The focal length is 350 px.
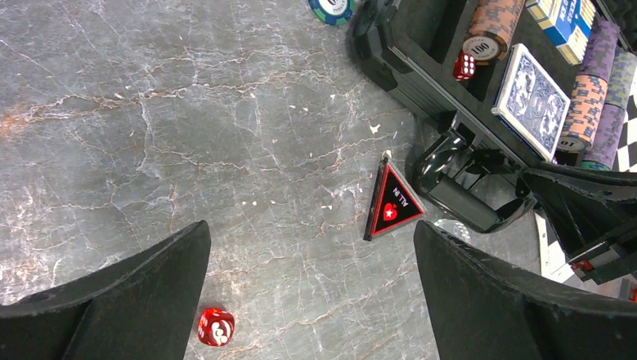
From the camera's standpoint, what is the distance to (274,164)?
0.246 metres

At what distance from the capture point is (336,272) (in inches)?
10.77

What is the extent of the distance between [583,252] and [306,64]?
0.803 feet

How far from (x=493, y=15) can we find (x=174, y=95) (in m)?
0.231

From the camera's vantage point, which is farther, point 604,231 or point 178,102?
point 604,231

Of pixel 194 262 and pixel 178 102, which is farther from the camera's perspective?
pixel 178 102

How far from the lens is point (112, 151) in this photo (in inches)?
7.72

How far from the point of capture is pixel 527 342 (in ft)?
0.231

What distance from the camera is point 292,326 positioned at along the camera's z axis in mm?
255

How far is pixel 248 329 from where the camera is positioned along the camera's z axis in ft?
0.780

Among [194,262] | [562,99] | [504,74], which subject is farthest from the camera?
[562,99]

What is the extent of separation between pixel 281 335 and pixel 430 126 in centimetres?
21.8

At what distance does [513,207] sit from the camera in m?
0.332

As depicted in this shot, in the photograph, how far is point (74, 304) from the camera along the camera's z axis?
0.220 feet

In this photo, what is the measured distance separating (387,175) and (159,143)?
17.1 cm

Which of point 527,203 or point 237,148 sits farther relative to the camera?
point 527,203

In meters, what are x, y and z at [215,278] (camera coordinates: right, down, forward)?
(-0.066, 0.064, 0.226)

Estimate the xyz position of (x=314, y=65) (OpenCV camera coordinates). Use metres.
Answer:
(-0.003, -0.084, 0.261)

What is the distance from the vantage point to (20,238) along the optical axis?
17.6cm

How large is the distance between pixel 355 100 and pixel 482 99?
3.90 inches

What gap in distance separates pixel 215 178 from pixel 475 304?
17.4cm

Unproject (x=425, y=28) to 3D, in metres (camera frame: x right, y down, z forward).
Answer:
(0.080, -0.113, 0.265)

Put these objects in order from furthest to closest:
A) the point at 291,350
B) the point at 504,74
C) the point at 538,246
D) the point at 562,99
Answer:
the point at 538,246 → the point at 562,99 → the point at 504,74 → the point at 291,350
